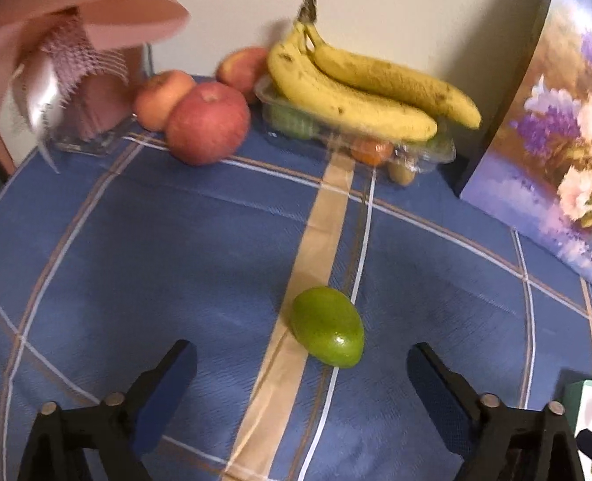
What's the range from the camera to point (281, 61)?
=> around 0.200 meters
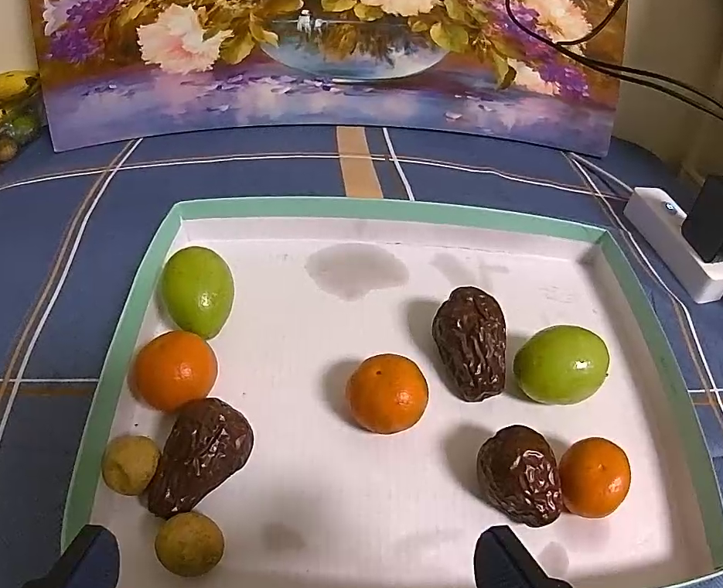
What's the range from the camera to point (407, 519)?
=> around 0.182 meters
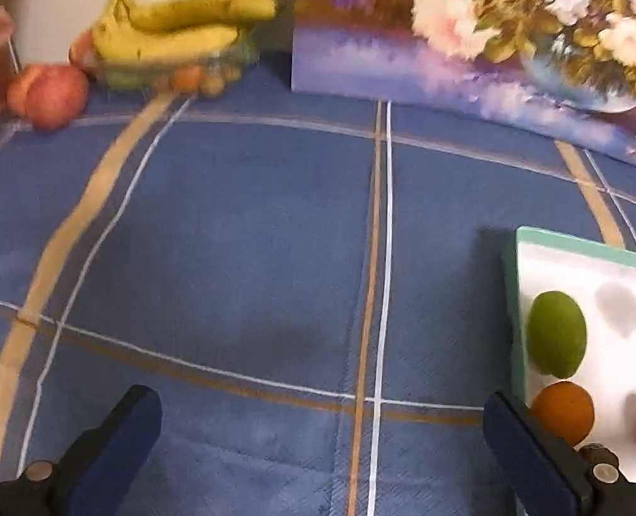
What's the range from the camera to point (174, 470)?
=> around 0.167 meters
